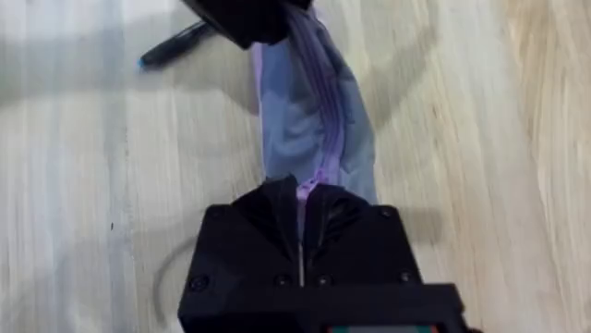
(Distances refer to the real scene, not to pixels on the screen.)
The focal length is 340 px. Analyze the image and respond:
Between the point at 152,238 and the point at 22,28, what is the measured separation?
241 mm

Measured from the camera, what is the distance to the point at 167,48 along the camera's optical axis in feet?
1.03

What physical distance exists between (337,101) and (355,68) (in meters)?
0.12

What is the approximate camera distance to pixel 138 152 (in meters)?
0.31

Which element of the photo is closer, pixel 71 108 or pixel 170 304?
pixel 170 304

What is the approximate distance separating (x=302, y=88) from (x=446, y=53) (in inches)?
6.90

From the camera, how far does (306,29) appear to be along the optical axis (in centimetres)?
21.2

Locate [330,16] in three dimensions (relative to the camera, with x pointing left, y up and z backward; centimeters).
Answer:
(-2.9, 14.0, -32.5)

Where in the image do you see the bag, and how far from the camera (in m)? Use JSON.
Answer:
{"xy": [314, 120], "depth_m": 0.225}

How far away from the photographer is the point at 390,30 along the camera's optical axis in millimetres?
323

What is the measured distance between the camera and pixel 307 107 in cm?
22.6

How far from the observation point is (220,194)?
0.30 metres

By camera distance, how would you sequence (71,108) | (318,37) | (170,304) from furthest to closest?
(71,108)
(170,304)
(318,37)

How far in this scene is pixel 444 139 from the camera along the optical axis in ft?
1.02

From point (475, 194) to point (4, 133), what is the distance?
436 millimetres

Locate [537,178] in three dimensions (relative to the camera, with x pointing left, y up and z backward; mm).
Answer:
(-215, -16, -305)

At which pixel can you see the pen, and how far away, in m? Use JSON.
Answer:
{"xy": [175, 46], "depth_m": 0.315}

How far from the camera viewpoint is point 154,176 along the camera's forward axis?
0.31 metres

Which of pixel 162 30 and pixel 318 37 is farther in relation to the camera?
pixel 162 30
